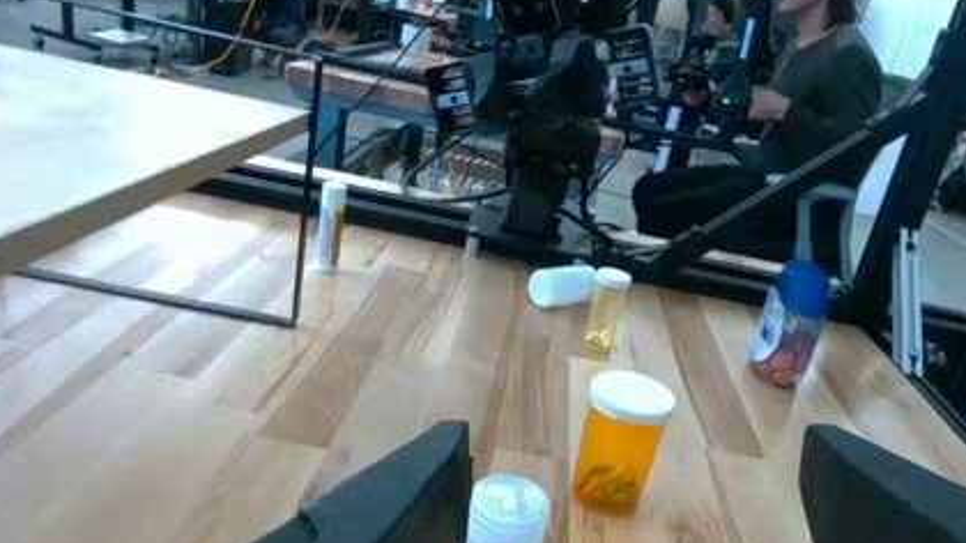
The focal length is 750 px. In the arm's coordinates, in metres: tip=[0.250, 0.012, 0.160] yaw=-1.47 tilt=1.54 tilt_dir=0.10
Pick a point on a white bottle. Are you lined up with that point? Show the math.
White bottle: pixel (504, 511)
Where the gripper would land if it went straight down: below the image
Error right in the image ≈ -0.017 m
Error up in the image ≈ 0.147 m
Image right, in the arm's axes = (cos(yaw), sin(yaw)) = (cos(-1.47), sin(-1.47)) = (0.101, -0.995)
Image up, in the arm's axes = (-sin(yaw), cos(yaw)) = (0.995, 0.101)
Move = error right · image right + error up · image up = -0.017 · (0.101, -0.995) + 0.147 · (0.995, 0.101) = (0.145, 0.032) m
Target = tip + move = (0.250, 0.012) + (0.145, 0.032) = (0.395, 0.044) m
Distance to move = √(0.145² + 0.032²) = 0.148 m
Lined up (within 0.02 m)? 0.148 ≥ 0.02, so no
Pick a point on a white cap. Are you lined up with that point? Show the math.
White cap: pixel (633, 396)
Where the gripper would land if it went straight down: below the image
Error right in the image ≈ 0.037 m
Error up in the image ≈ 0.251 m
Image right, in the arm's axes = (cos(yaw), sin(yaw)) = (cos(-1.47), sin(-1.47)) = (0.101, -0.995)
Image up, in the arm's axes = (-sin(yaw), cos(yaw)) = (0.995, 0.101)
Move = error right · image right + error up · image up = 0.037 · (0.101, -0.995) + 0.251 · (0.995, 0.101) = (0.253, -0.011) m
Target = tip + move = (0.250, 0.012) + (0.253, -0.011) = (0.503, 0.001) m
Distance to move = √(0.253² + (-0.011)²) = 0.253 m
Lined up (within 0.02 m)? 0.253 ≥ 0.02, so no
